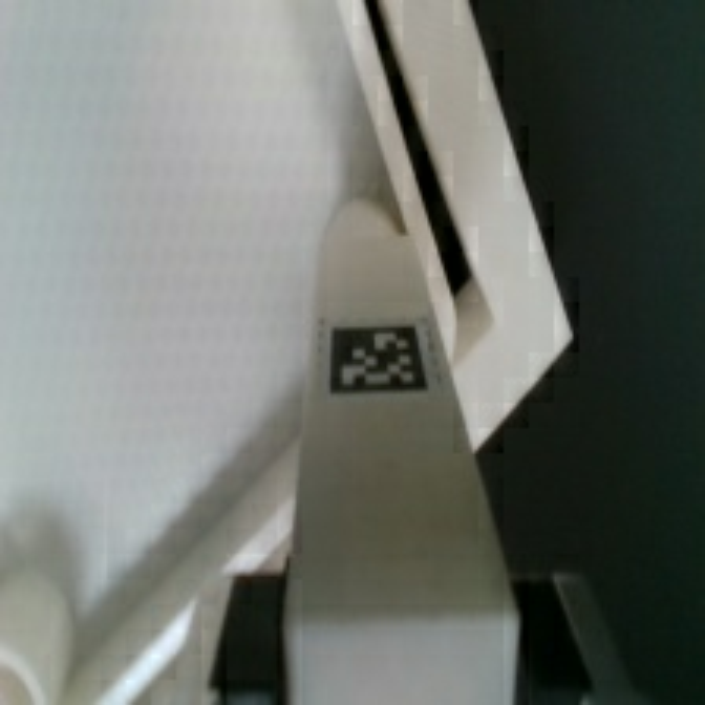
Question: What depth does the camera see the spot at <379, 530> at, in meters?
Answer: The spot at <379, 530> has a depth from the camera of 0.074 m.

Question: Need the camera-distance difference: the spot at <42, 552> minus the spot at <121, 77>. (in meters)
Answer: The offset in depth of the spot at <42, 552> relative to the spot at <121, 77> is 0.034 m.

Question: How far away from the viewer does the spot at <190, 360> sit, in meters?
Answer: Measured from the camera, the spot at <190, 360> is 0.190 m away.

